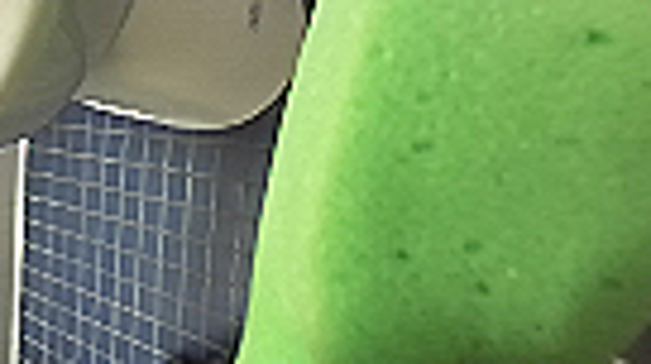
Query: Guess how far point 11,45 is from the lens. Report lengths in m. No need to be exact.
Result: Point 11,45 sits about 0.20 m away.
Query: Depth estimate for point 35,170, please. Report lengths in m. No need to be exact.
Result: About 0.80 m from the camera.
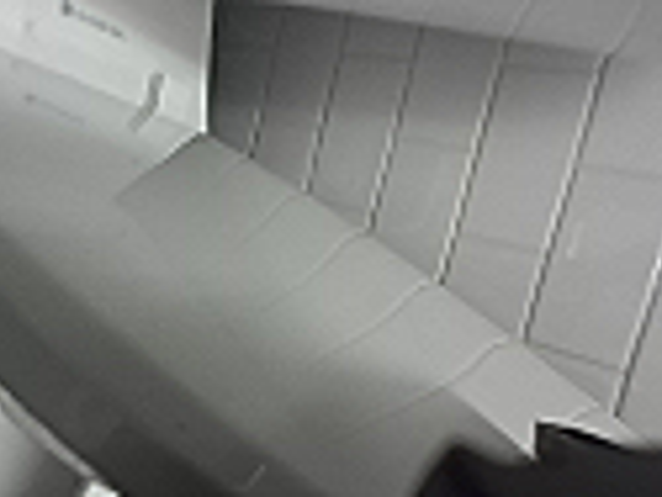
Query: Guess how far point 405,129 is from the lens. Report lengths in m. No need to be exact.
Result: Point 405,129 sits about 0.51 m away.
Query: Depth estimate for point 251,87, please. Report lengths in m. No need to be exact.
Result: About 0.56 m from the camera.
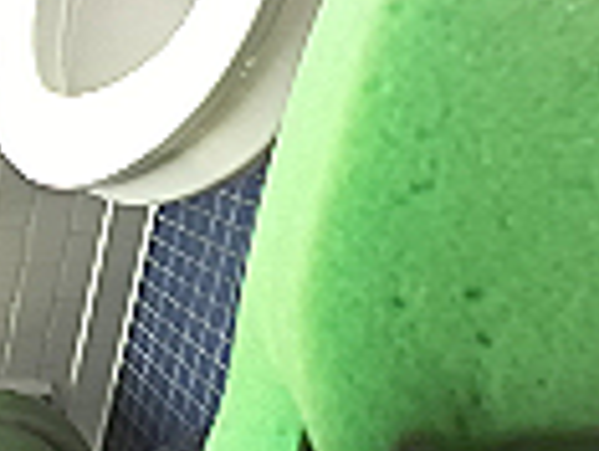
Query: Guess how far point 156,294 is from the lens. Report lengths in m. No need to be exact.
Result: Point 156,294 sits about 0.99 m away.
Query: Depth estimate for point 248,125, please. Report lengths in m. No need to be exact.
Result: About 0.27 m from the camera.
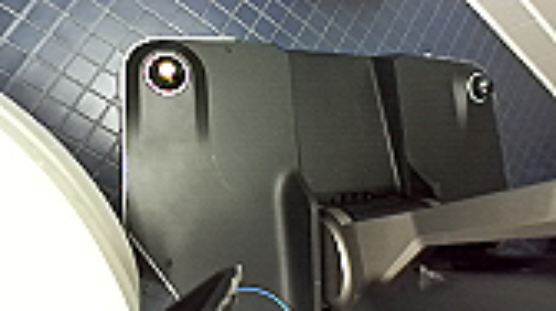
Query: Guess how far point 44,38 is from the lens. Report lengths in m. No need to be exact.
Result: Point 44,38 sits about 0.57 m away.
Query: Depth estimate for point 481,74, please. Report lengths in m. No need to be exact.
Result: About 0.54 m from the camera.
